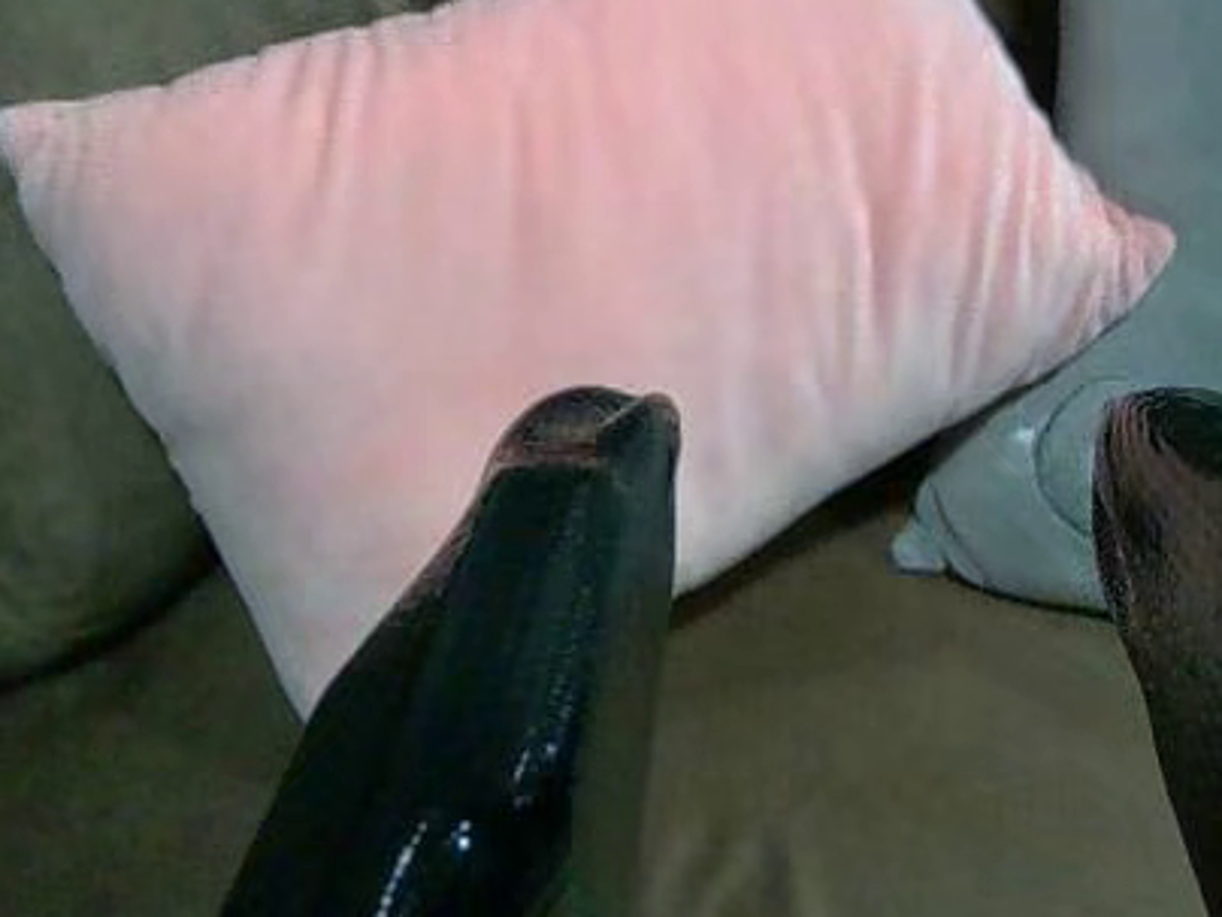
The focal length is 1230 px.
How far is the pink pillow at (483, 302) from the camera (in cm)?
46.3
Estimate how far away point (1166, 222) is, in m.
0.506
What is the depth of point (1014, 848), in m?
0.450
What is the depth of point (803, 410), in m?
0.459
